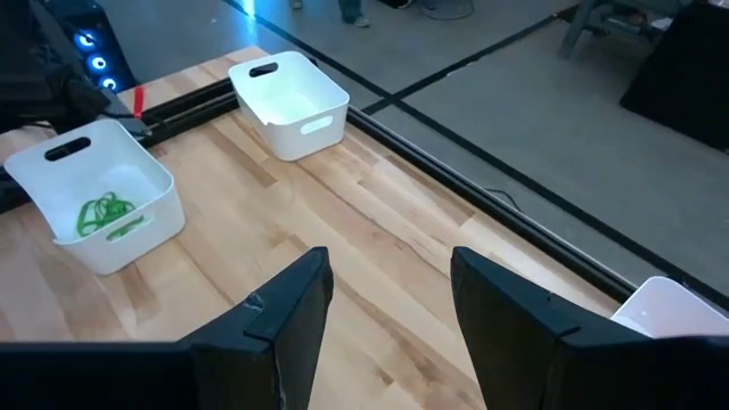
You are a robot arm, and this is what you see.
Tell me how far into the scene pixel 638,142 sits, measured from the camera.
80.3 inches.

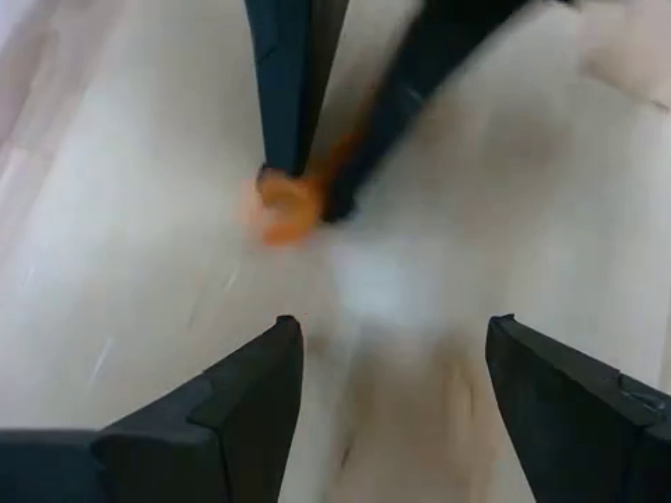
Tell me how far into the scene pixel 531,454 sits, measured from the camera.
3.3 inches.

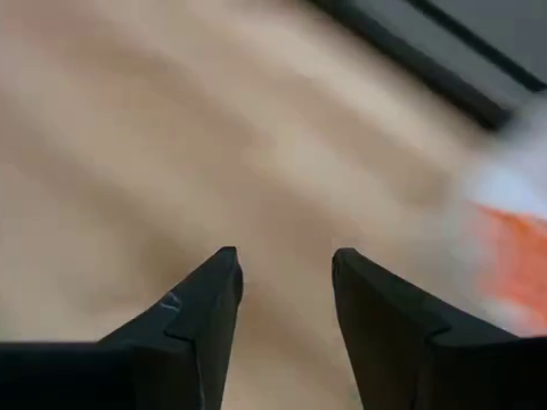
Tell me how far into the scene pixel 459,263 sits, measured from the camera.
10.8 inches.

